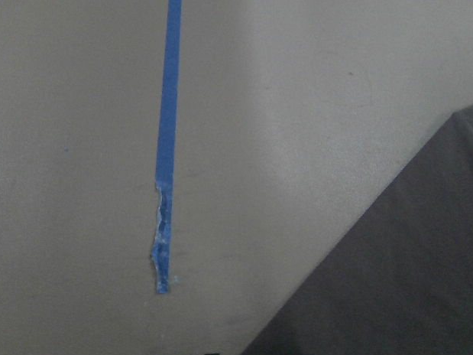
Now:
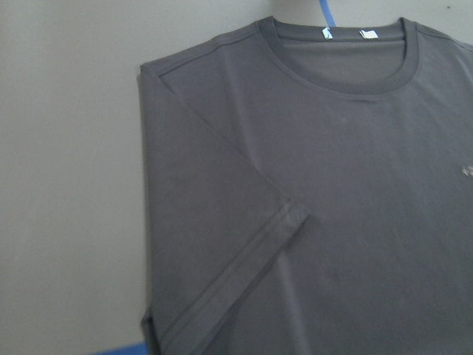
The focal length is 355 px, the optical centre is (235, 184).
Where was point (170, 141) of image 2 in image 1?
out of view
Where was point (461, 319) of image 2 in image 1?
out of view
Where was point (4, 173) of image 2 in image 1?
[274, 271]
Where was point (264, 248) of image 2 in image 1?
out of view
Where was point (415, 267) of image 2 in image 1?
out of view
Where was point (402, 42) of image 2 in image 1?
out of view
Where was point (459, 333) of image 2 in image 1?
out of view
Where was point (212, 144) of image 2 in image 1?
out of view
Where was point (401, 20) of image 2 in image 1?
out of view
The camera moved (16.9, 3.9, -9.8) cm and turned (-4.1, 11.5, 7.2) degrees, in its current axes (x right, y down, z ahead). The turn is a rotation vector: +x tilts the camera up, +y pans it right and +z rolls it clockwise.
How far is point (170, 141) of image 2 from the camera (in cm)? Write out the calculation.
Match in image 1: out of view, so can't triangulate
Depth by eye ≈ 31.7 cm
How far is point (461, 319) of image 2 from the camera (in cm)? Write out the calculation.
Match in image 1: out of view, so can't triangulate
Depth by eye ≈ 29.5 cm
